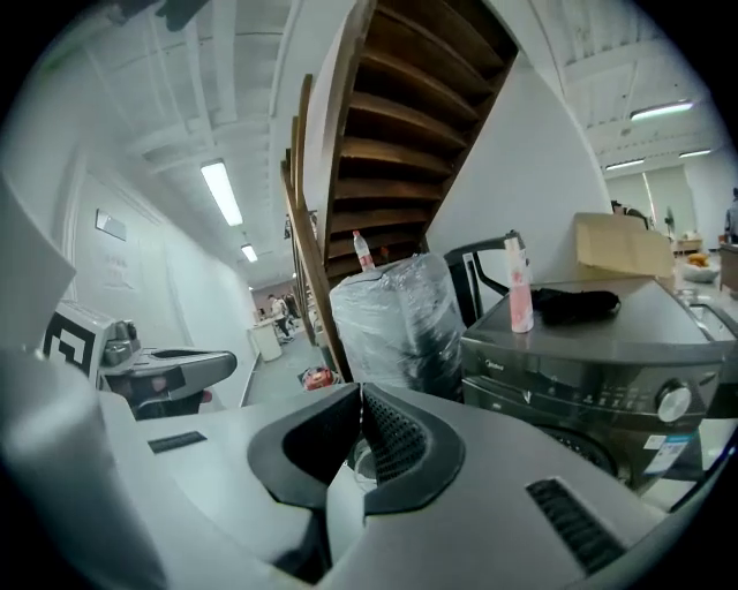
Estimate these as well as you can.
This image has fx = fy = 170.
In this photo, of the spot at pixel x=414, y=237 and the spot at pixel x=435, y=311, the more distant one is the spot at pixel x=414, y=237.
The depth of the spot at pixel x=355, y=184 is 109.4 centimeters.
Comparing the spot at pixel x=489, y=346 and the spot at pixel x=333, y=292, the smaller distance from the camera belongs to the spot at pixel x=489, y=346.
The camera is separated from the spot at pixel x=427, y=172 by 122.6 centimeters.
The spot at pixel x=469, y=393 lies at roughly 42.2 centimeters from the camera.
